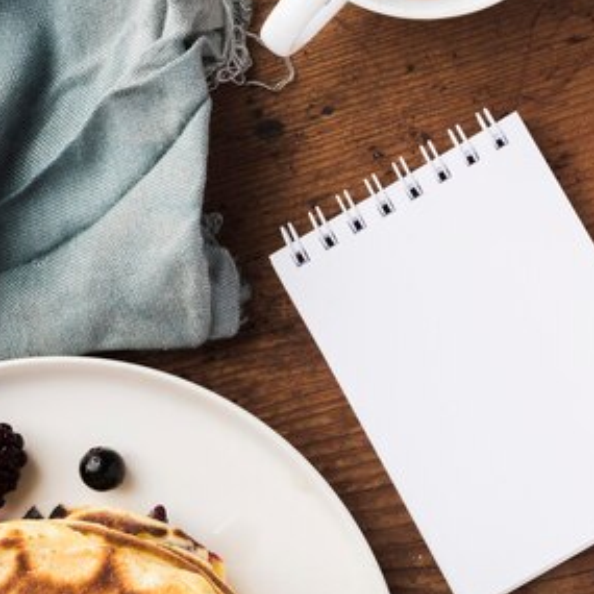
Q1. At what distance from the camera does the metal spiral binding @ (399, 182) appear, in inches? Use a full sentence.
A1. In this image, the depth of the metal spiral binding @ (399, 182) is roughly 22.7 inches.

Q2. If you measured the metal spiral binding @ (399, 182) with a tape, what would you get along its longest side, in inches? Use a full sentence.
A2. Judging from the image, the metal spiral binding @ (399, 182) is about 2.6 inches long.

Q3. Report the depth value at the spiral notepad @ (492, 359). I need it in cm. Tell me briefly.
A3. The depth of the spiral notepad @ (492, 359) is 57.3 centimetres.

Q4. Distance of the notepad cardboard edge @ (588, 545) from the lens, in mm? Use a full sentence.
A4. The range from the camera to the notepad cardboard edge @ (588, 545) is 571 millimetres.

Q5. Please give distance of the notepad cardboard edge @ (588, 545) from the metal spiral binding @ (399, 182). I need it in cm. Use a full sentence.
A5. A straight line from the notepad cardboard edge @ (588, 545) to the metal spiral binding @ (399, 182) would be 11.1 centimetres long.

